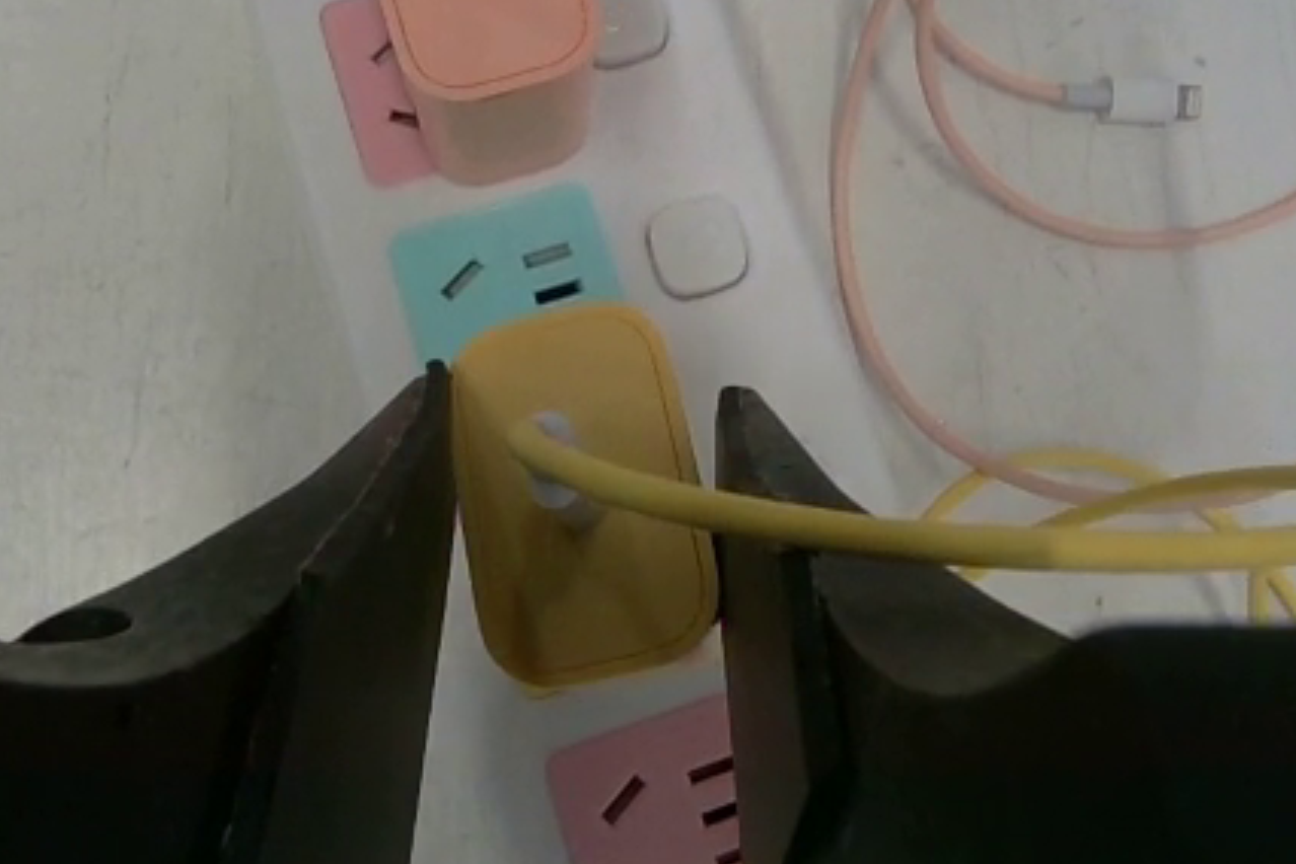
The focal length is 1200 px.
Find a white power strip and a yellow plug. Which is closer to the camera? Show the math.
White power strip: pixel (679, 135), depth ≈ 23.2 cm
Yellow plug: pixel (585, 597), depth ≈ 13.4 cm
Comparison: 13.4 < 23.2
Closer: yellow plug
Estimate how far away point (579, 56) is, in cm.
16.3
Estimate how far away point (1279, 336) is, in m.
0.23
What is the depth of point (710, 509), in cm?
10.5
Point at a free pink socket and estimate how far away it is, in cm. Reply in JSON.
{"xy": [381, 114], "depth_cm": 19.7}
